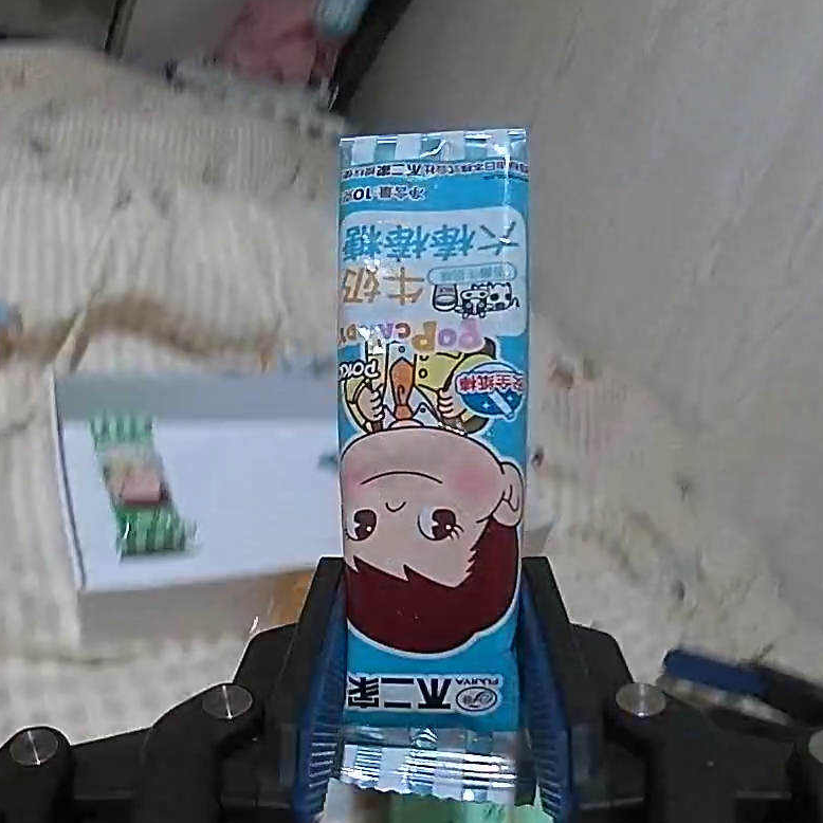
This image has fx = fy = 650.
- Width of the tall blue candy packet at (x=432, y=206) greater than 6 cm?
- no
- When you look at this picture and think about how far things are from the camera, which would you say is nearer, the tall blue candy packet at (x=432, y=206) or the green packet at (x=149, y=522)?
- the tall blue candy packet
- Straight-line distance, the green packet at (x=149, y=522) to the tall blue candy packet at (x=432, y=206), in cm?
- 26.7 cm
